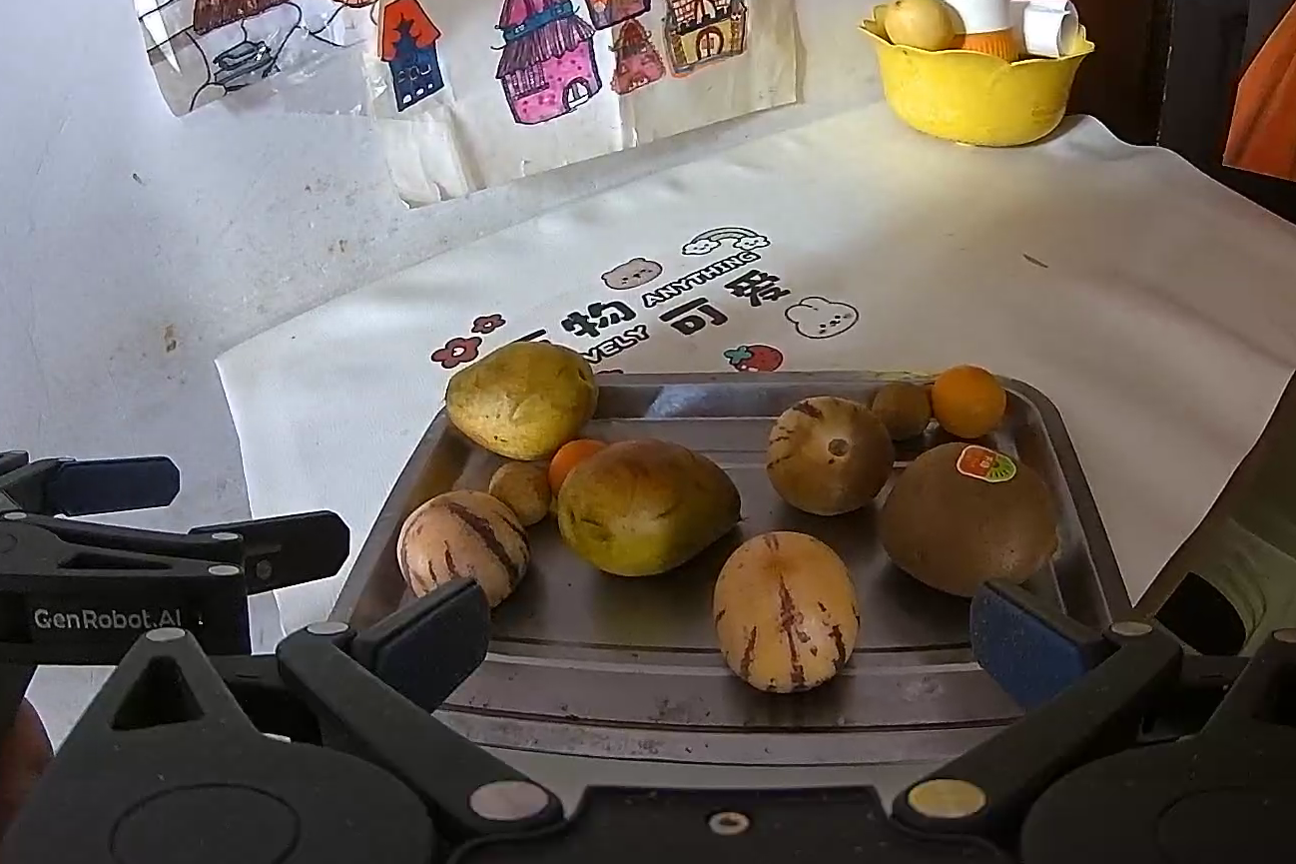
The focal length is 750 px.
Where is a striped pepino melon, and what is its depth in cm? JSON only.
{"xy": [787, 612], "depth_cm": 22.0}
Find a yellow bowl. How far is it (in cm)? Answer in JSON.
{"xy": [981, 93], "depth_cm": 54.3}
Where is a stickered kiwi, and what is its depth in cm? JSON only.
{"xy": [972, 517], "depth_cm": 24.6}
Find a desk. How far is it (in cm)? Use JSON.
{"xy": [1021, 218], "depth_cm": 50.5}
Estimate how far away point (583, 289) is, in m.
0.473
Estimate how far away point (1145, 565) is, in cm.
27.3
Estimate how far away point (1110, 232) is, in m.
0.481
